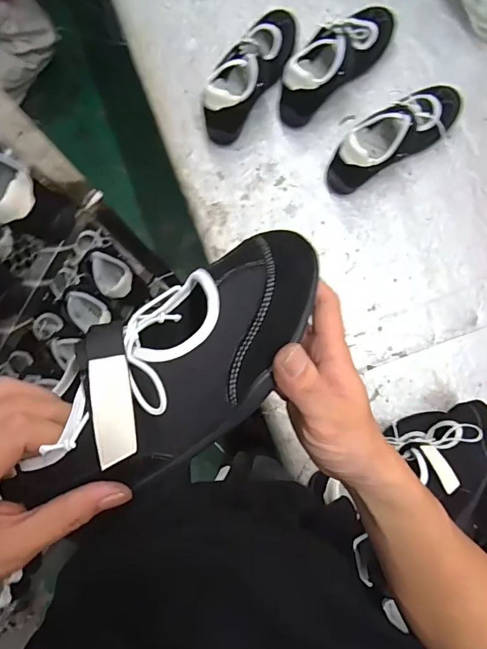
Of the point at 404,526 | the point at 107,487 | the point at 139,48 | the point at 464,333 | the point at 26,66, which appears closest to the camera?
the point at 107,487

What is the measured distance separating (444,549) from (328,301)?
0.190 meters

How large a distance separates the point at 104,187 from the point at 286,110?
1040 mm

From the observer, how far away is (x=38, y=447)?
21.3 cm

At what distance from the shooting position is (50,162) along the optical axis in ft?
1.589

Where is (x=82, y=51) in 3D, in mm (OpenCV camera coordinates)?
(-521, -883, 1410)

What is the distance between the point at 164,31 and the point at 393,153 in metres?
0.461

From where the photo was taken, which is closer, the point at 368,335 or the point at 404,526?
the point at 404,526

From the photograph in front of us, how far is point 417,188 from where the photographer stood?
71.0 cm

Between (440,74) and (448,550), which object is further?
(440,74)

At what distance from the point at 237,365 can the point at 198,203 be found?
1.786 feet

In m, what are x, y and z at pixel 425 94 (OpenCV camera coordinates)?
(0.275, -0.347, 0.659)

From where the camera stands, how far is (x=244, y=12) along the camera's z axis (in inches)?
29.81

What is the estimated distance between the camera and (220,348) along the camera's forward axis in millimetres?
242

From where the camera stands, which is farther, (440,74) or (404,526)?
(440,74)

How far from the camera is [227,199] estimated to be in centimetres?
72.8

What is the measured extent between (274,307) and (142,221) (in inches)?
56.57

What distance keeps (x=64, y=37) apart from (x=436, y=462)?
1605mm

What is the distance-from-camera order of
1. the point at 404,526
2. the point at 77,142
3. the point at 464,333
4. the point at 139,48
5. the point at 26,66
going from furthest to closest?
1. the point at 77,142
2. the point at 26,66
3. the point at 139,48
4. the point at 464,333
5. the point at 404,526

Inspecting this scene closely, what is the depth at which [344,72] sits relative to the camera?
2.166 feet

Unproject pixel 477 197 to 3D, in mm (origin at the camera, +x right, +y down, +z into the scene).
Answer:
(376, -204, 702)

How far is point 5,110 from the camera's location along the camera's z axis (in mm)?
390

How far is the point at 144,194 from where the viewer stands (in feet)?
5.097
